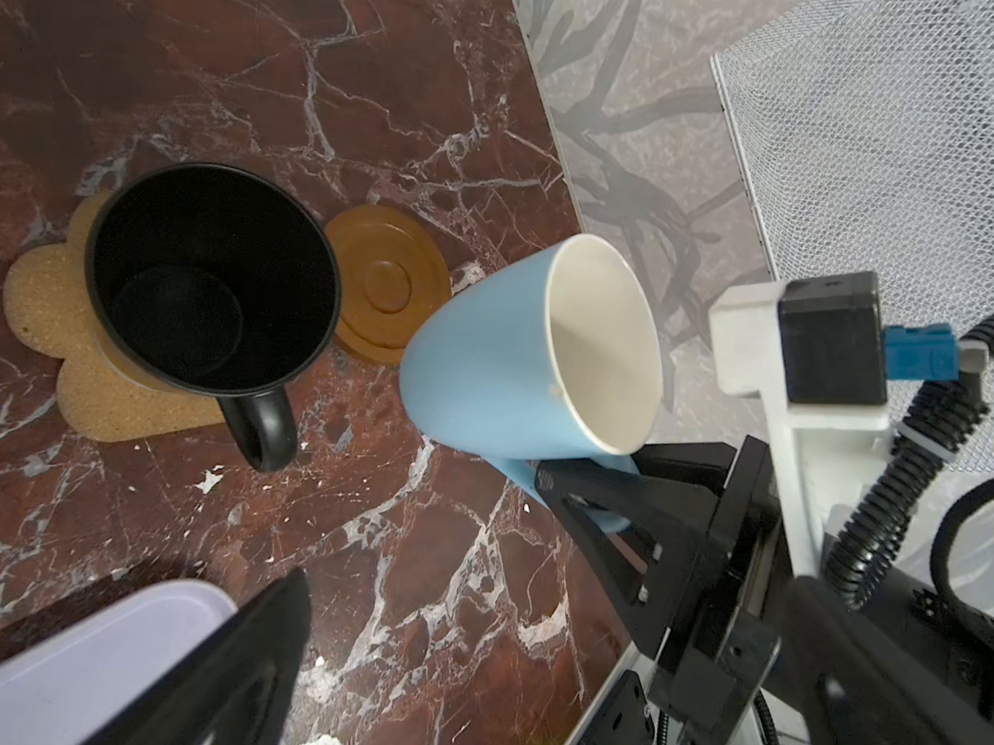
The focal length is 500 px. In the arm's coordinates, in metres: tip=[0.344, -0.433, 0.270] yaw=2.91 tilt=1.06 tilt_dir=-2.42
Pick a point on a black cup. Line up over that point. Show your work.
Black cup: at (208, 282)
Going straight down, the gripper lands at: (191, 543)
Offset right in the picture ≈ -0.020 m (measured in the arm's xy plane; from this camera angle, the point appears right of the landing spot)
Offset up in the picture ≈ 0.129 m
Picture right, in the arm's axes = (cos(yaw), sin(yaw)) = (cos(2.91), sin(2.91)) = (-0.973, 0.230)
Picture up, in the arm's axes = (-sin(yaw), cos(yaw)) = (-0.230, -0.973)
Move = offset right · picture right + offset up · picture up = -0.020 · (-0.973, 0.230) + 0.129 · (-0.230, -0.973) = (-0.010, -0.130) m
Goal = tip + move = (0.344, -0.433) + (-0.010, -0.130) = (0.334, -0.563) m
Distance to move = √((-0.010)² + (-0.130)²) = 0.130 m
Lined up before the move (within 0.02 m)? 0.130 ≥ 0.02, so no
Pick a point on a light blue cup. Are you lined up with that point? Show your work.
Light blue cup: at (512, 357)
Going straight down, the gripper lands at: (191, 543)
Offset right in the picture ≈ 0.041 m
Offset up in the picture ≈ 0.064 m
Picture right, in the arm's axes = (cos(yaw), sin(yaw)) = (cos(2.91), sin(2.91)) = (-0.973, 0.230)
Picture up, in the arm's axes = (-sin(yaw), cos(yaw)) = (-0.230, -0.973)
Move = offset right · picture right + offset up · picture up = 0.041 · (-0.973, 0.230) + 0.064 · (-0.230, -0.973) = (-0.055, -0.053) m
Goal = tip + move = (0.344, -0.433) + (-0.055, -0.053) = (0.289, -0.486) m
Distance to move = √((-0.055)² + (-0.053)²) = 0.076 m
Lined up (within 0.02 m)? 0.076 ≥ 0.02, so no
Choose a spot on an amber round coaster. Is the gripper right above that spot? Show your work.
Amber round coaster: at (387, 282)
Going straight down, the gripper lands at: (191, 543)
Offset right in the picture ≈ 0.088 m
Offset up in the picture ≈ 0.162 m
Picture right, in the arm's axes = (cos(yaw), sin(yaw)) = (cos(2.91), sin(2.91)) = (-0.973, 0.230)
Picture up, in the arm's axes = (-sin(yaw), cos(yaw)) = (-0.230, -0.973)
Move = offset right · picture right + offset up · picture up = 0.088 · (-0.973, 0.230) + 0.162 · (-0.230, -0.973) = (-0.123, -0.137) m
Goal = tip + move = (0.344, -0.433) + (-0.123, -0.137) = (0.221, -0.570) m
Distance to move = √((-0.123)² + (-0.137)²) = 0.184 m
Lined up (within 0.02 m)? 0.184 ≥ 0.02, so no
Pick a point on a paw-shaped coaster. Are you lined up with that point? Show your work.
Paw-shaped coaster: at (49, 311)
Going straight down, the gripper lands at: (191, 543)
Offset right in the picture ≈ -0.078 m
Offset up in the picture ≈ 0.099 m
Picture right, in the arm's axes = (cos(yaw), sin(yaw)) = (cos(2.91), sin(2.91)) = (-0.973, 0.230)
Picture up, in the arm's axes = (-sin(yaw), cos(yaw)) = (-0.230, -0.973)
Move = offset right · picture right + offset up · picture up = -0.078 · (-0.973, 0.230) + 0.099 · (-0.230, -0.973) = (0.053, -0.114) m
Goal = tip + move = (0.344, -0.433) + (0.053, -0.114) = (0.397, -0.547) m
Distance to move = √(0.053² + (-0.114)²) = 0.126 m
Lined up (within 0.02 m)? 0.126 ≥ 0.02, so no
